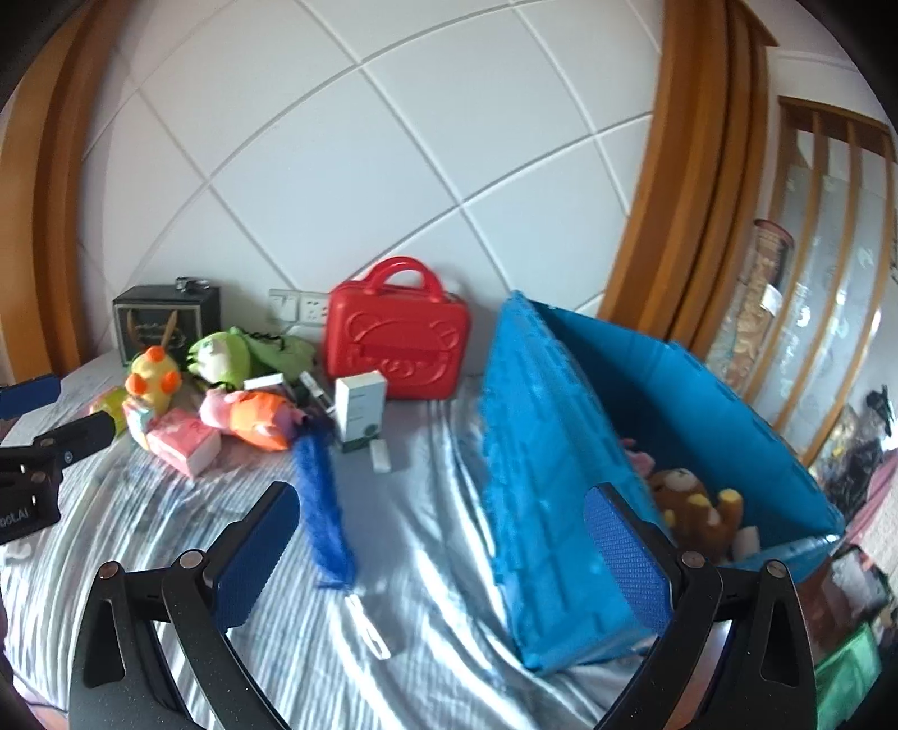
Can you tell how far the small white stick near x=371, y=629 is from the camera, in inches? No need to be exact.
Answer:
13
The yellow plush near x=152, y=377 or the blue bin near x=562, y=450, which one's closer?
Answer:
blue bin
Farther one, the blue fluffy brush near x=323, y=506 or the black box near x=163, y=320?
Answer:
black box
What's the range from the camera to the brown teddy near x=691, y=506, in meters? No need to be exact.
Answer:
0.30
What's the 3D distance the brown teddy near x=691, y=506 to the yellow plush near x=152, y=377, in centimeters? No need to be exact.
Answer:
87
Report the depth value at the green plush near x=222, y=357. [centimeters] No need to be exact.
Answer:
51
